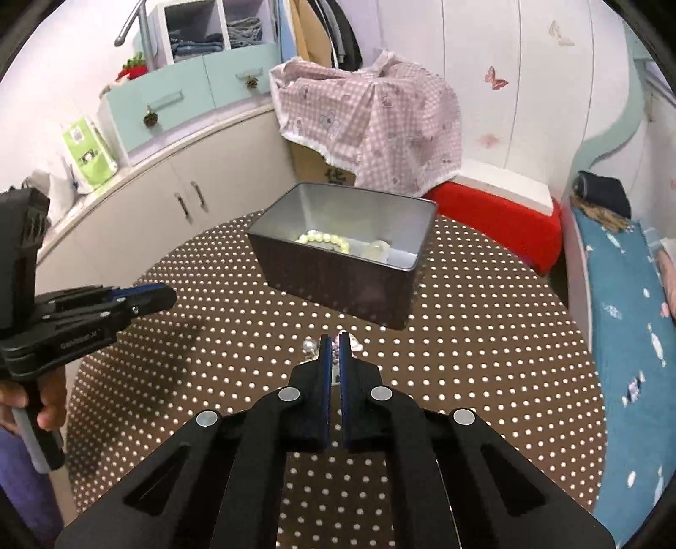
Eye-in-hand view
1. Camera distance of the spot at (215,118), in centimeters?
~78 centimeters
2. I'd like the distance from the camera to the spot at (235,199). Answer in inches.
~36 inches
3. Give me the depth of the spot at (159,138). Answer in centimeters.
~64 centimeters
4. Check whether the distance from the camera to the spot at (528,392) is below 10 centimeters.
no
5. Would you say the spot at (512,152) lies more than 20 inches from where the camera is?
yes
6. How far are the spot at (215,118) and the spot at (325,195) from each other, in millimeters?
~867 millimeters
